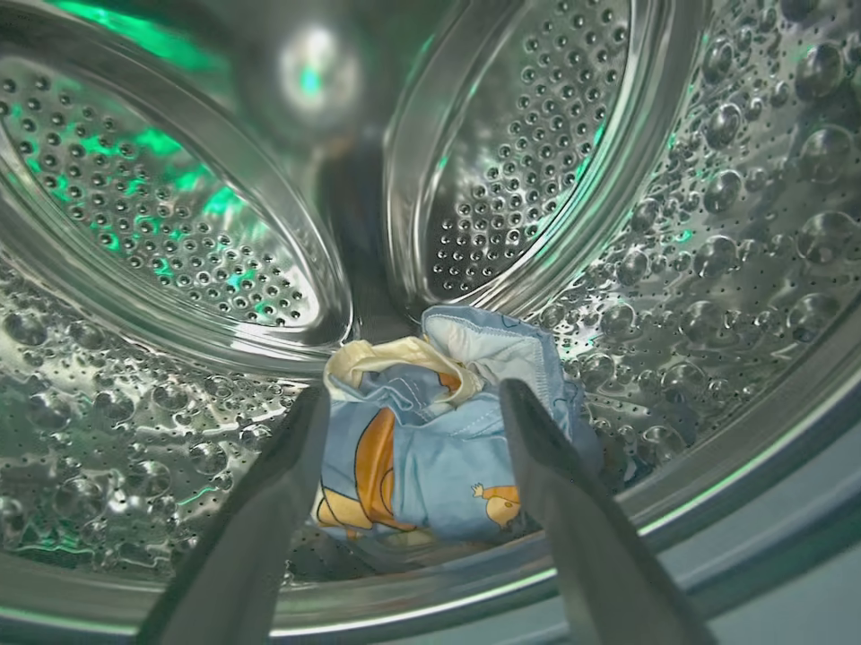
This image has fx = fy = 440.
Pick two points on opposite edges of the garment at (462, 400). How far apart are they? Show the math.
Actual span ~ 13.0 cm
Edges: (452, 541), (470, 306)
Span in the image = sqrt((470 - 452)**2 + (541 - 306)**2) = 236 px
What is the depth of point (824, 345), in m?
0.135
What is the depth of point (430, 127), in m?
0.309
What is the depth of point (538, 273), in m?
0.393
